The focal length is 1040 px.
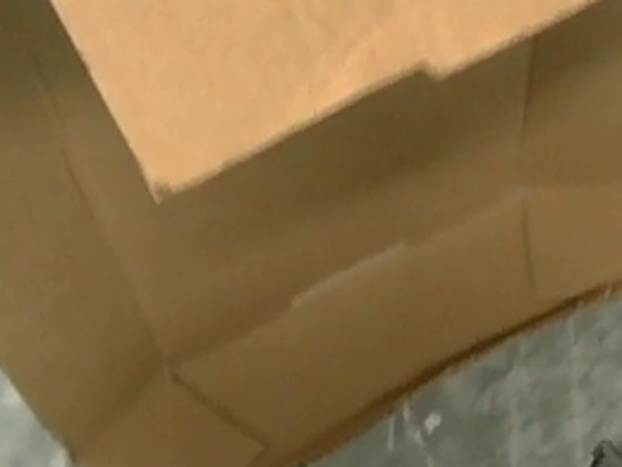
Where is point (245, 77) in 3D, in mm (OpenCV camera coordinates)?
(-12, -29, 203)

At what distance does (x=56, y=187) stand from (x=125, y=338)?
99 mm

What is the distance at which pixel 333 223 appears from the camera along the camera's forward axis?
0.447m

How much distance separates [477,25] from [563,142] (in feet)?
0.900

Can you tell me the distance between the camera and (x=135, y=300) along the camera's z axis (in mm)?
409

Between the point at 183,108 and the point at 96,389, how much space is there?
0.767ft

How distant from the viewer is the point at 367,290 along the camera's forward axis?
1.546 feet

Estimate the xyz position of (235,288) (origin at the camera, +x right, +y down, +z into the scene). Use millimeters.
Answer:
(-32, 24, 440)

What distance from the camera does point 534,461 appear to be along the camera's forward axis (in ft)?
1.422

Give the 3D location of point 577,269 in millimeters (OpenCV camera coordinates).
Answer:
(125, 18, 483)

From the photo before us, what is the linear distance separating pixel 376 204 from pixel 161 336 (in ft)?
0.355

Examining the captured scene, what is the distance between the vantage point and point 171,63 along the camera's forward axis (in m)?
0.200

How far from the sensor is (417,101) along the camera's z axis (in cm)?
41.6

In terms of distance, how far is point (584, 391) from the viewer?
1.484ft

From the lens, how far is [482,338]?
1.519 ft

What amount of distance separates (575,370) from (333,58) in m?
0.293

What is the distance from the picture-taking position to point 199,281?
42.5 centimetres

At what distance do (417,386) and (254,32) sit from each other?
27.4 centimetres
